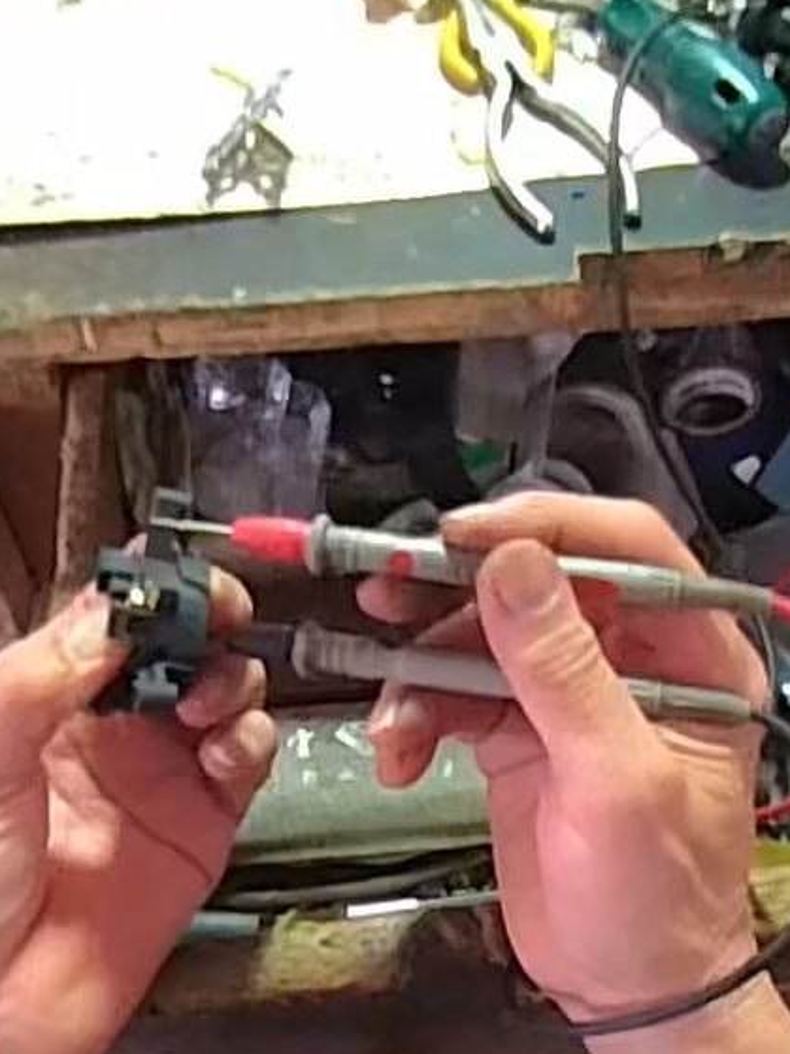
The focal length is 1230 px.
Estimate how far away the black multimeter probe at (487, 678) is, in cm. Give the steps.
Endpoints: (232, 640), (751, 704)
Physical size ≈ 12.7 cm
Size in the image = √((751 - 232)² + (704 - 640)²) = 523 px
Depth = focal length × physical size / size in the image = 1230 × 12.7 / 523 = 29.9 cm
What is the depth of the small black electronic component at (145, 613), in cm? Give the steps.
Endpoints: (159, 487), (158, 712)
Physical size ≈ 5.6 cm
Size in the image = √((159 - 158)² + (712 - 487)²) = 225 px
Depth = focal length × physical size / size in the image = 1230 × 5.6 / 225 = 30.6 cm
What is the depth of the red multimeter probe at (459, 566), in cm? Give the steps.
Endpoints: (164, 527), (734, 581)
Physical size ≈ 13.7 cm
Size in the image = √((734 - 164)² + (581 - 527)²) = 573 px
Depth = focal length × physical size / size in the image = 1230 × 13.7 / 573 = 29.4 cm
